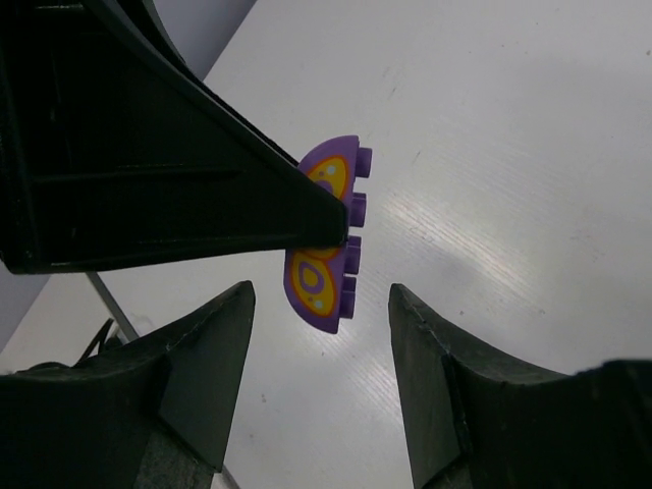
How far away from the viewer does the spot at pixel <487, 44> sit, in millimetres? 399
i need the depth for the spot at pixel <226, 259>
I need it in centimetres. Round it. 49
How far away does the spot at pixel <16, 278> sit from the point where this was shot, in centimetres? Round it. 61
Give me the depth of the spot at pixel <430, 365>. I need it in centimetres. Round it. 8
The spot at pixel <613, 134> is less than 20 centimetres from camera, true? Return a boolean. false
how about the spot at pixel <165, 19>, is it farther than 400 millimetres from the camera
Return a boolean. true
